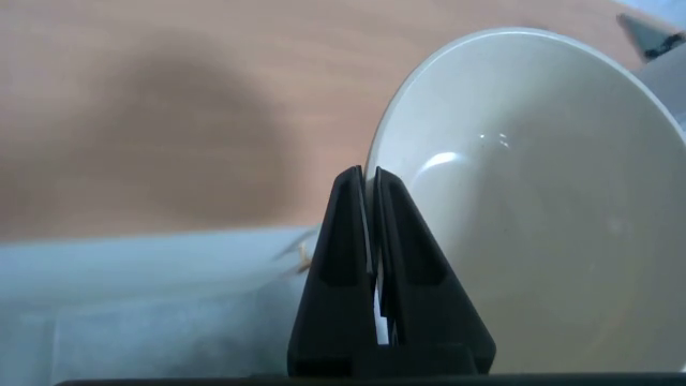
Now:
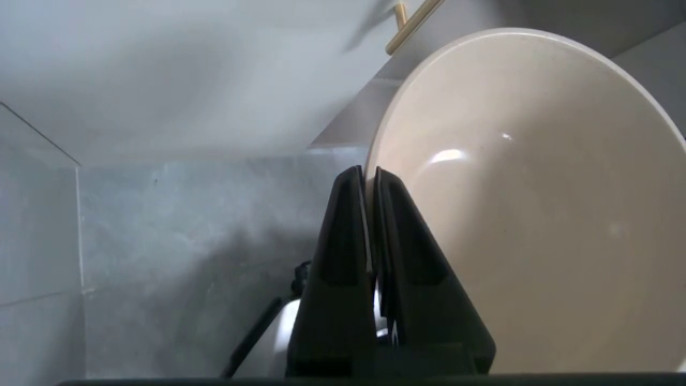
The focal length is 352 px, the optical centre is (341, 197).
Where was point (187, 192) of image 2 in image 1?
[153, 322]
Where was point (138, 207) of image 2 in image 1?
[108, 339]
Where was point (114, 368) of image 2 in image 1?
out of view
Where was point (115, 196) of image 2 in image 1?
[87, 331]
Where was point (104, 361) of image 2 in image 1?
out of view
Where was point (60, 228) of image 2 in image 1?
[33, 371]
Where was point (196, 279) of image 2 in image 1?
out of view
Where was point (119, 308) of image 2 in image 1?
out of view
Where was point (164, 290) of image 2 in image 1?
out of view
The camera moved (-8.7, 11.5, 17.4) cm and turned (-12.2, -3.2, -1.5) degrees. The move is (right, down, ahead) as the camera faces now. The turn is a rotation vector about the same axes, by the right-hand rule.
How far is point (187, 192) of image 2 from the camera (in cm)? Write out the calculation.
Match in image 1: (153, 322)
Lens distortion: small
Corrected for the turn = (153, 322) rotated by (12.2, 3.2, 1.5) degrees = (184, 236)
Parallax in y = 236 − 192 = 44 px
Pixels from centre = 236 − 197 = 39 px
Depth = (focal length × move down − pixels from centre × move ahead) / parallax = (352 × 11.5 − 39 × 17.4) / 44 = (4048 − 678.6) / 44 = 3369.4 / 44 = 76.6 cm
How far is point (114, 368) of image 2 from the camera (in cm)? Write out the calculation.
Match in image 1: out of view, so can't triangulate
Estimated depth ≈ 68.9 cm
